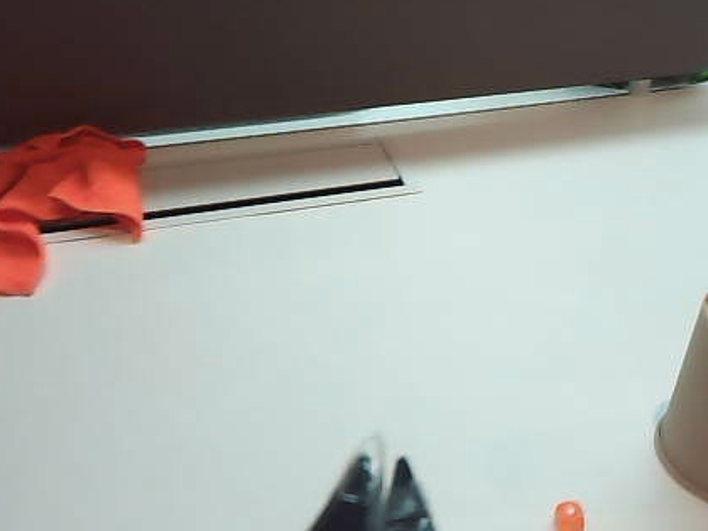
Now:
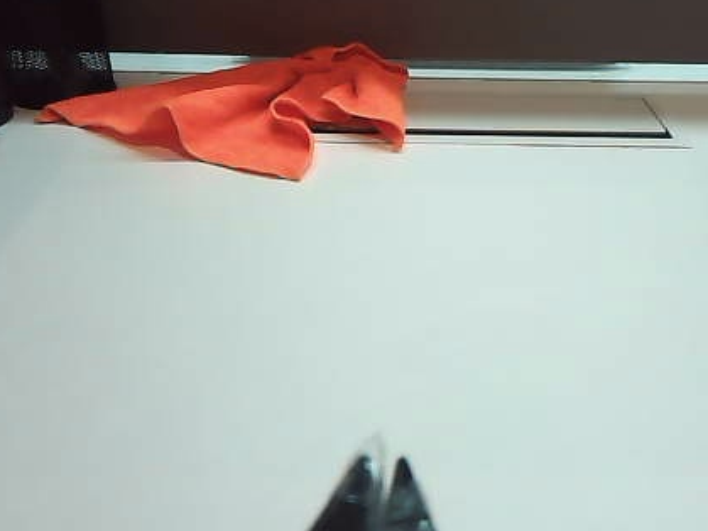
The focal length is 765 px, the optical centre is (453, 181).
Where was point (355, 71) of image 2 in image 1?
[84, 158]
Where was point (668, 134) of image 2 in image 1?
[400, 180]
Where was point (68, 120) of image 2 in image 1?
out of view
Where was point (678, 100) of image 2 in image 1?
[412, 140]
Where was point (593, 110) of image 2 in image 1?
[333, 163]
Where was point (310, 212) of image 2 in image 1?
[43, 330]
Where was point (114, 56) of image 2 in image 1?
out of view
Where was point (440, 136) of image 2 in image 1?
[181, 215]
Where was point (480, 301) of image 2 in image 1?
[219, 400]
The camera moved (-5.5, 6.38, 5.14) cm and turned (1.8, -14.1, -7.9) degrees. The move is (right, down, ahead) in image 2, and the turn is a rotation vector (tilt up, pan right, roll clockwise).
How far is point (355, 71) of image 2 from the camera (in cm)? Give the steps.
Same point in image 1: (84, 158)
Lens distortion: small
Corrected for the turn = (84, 158) rotated by (-1.8, 14.1, 7.9) degrees = (299, 149)
Parallax in y = 149 - 71 = 78 px
Pixels from centre = 149 - 181 = -32 px
Depth = (focal length * move down - pixels from centre * move ahead) / parallax = (765 * 6.38 - (-32) * 5.14) / 78 = (4880.7 - (-164.48)) / 78 = 5045.18 / 78 = 64.7 cm
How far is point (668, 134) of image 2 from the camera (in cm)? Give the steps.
Same point in image 1: (400, 180)
Lens distortion: small
Corrected for the turn = (400, 180) rotated by (-1.8, 14.1, 7.9) degrees = (588, 210)
Parallax in x = 588 - 668 = -80 px
Pixels from centre = 588 - 453 = 135 px
Depth = (focal length * move right - pixels from centre * move ahead) / parallax = (765 * (-5.5) - 135 * 5.14) / (-80) = (-4207.5 - 693.9) / (-80) = -4901.4 / (-80) = 61.3 cm
